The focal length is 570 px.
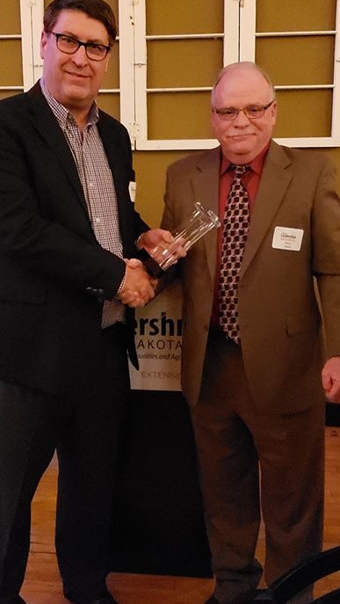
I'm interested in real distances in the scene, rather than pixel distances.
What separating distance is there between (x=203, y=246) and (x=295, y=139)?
1.66 metres

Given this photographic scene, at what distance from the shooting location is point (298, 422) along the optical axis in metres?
1.60

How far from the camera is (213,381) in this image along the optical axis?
1.65m

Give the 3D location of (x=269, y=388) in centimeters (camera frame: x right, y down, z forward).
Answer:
(26, 22, 152)

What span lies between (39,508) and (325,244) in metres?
1.70

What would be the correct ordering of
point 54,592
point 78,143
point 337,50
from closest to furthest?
point 78,143, point 54,592, point 337,50

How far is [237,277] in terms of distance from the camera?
1510 mm

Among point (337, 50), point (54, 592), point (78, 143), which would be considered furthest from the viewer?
point (337, 50)

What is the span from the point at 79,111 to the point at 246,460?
112 cm

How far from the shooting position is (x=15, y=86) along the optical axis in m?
2.98

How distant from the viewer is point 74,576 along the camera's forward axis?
73.1 inches

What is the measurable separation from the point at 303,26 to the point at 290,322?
6.53ft

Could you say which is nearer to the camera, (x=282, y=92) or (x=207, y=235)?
(x=207, y=235)

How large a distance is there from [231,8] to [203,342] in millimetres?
2002

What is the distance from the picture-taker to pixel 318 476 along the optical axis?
1665 mm

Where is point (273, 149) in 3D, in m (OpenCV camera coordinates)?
(0.28, -0.41, 1.50)

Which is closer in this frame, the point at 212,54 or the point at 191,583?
the point at 191,583

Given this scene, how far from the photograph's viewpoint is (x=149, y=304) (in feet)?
5.78

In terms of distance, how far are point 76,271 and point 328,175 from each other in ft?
2.27

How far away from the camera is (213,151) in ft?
5.26

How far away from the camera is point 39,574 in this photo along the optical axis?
2.07 m

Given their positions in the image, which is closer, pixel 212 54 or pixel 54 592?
pixel 54 592

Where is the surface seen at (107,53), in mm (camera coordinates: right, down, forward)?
(-161, -643, 1430)
